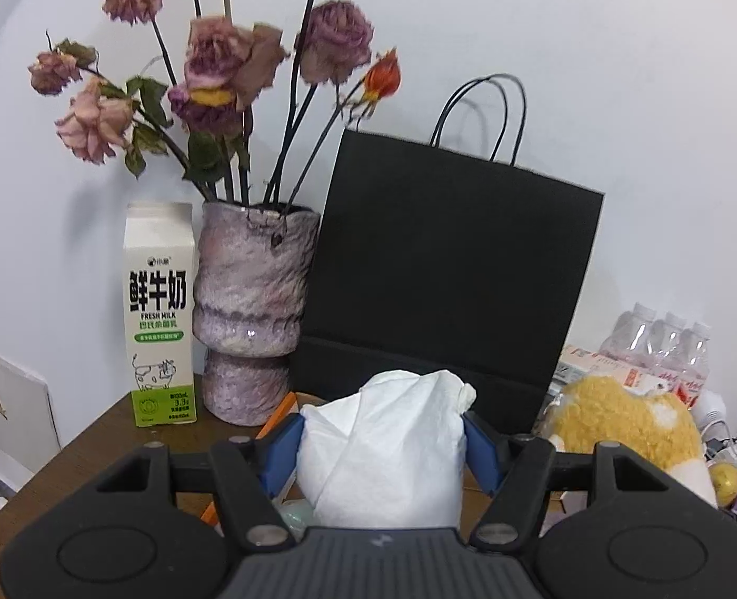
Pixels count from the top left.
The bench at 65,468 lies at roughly 10.6 inches from the camera.
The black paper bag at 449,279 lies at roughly 14.0 inches from the camera.
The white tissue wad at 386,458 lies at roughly 4.4 inches from the camera.
